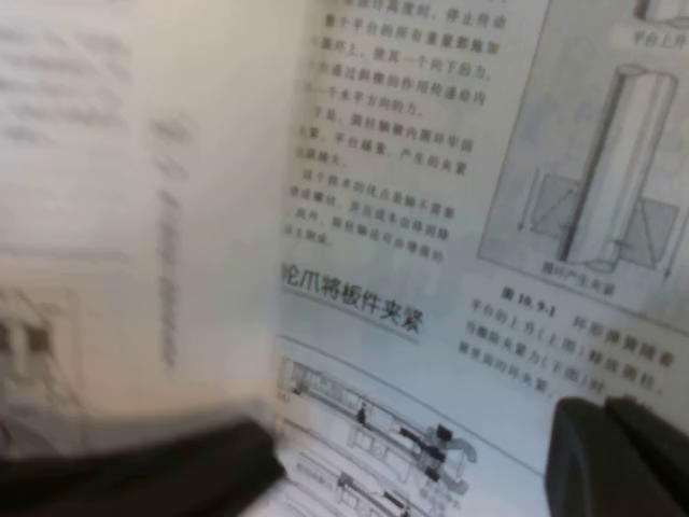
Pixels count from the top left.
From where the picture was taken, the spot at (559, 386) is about 14.7 cm away.
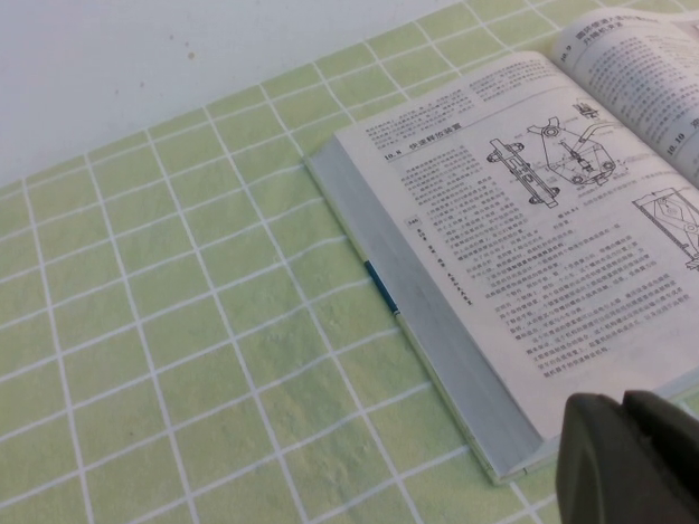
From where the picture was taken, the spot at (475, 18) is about 56.9 cm away.
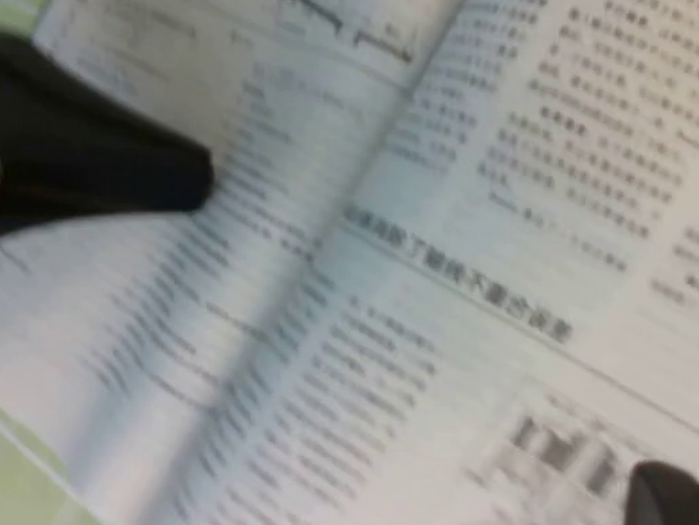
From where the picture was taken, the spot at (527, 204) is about 21.4 cm away.
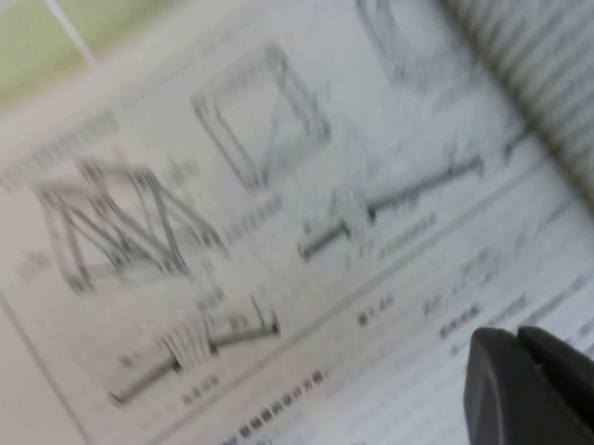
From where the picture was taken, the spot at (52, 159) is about 16.1 cm away.
